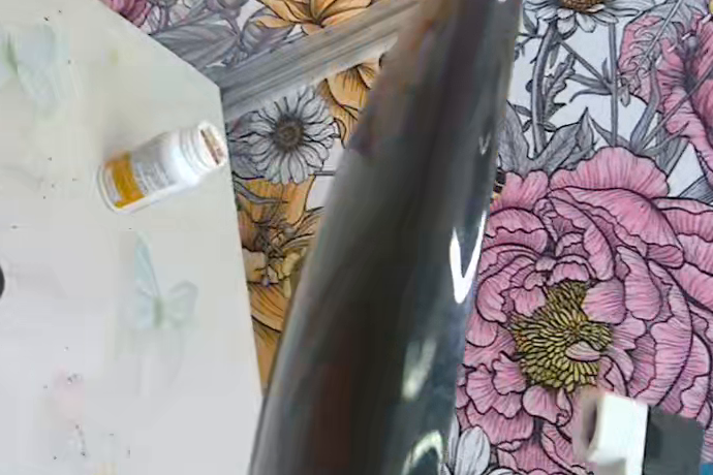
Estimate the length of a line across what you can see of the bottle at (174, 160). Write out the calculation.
Physical size ≈ 11.7 cm
Endpoints: (101, 190), (224, 140)
Apparent size = sqrt((224 - 101)^2 + (190 - 140)^2) = 133 px
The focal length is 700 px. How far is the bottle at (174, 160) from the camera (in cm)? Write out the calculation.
Depth = focal length * physical size / apparent size = 700 * 11.7 / 133 = 61.6 cm
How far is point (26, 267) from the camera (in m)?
0.504
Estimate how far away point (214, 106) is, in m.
0.855
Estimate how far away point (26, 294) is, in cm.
49.6
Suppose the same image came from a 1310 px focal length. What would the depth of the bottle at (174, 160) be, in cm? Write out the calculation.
Depth = focal length * physical size / apparent size = 1310 * 11.7 / 133 = 115.2 cm
